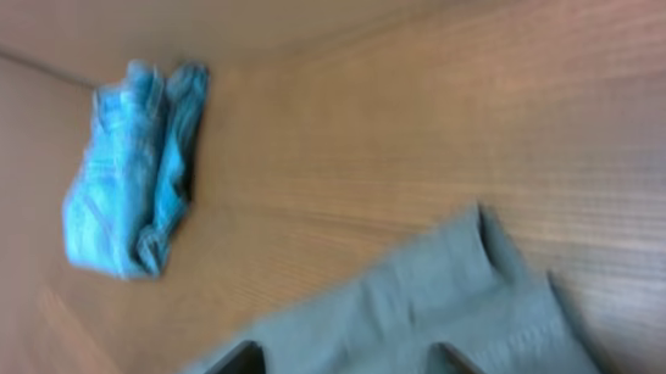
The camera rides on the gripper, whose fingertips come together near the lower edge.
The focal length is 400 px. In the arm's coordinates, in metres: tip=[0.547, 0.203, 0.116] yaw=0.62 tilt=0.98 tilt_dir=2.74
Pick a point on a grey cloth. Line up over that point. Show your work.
Grey cloth: pixel (451, 291)
Spot straight below the gripper: (507, 364)
Offset right in the picture: about -0.025 m
Offset up in the picture: about 0.037 m
Picture right, in the arm's axes = (cos(yaw), sin(yaw)) = (cos(0.62), sin(0.62)) = (0.814, 0.581)
Picture up, in the arm's axes = (-sin(yaw), cos(yaw)) = (-0.581, 0.814)
Move = offset right * picture right + offset up * picture up = -0.025 * (0.814, 0.581) + 0.037 * (-0.581, 0.814) = (-0.042, 0.016) m
Goal = tip + move = (0.547, 0.203) + (-0.042, 0.016) = (0.505, 0.219) m
Length of the move = sqrt((-0.042)^2 + 0.016^2) = 0.045 m
Lined up already (within 0.02 m)? 0.045 >= 0.02, so no
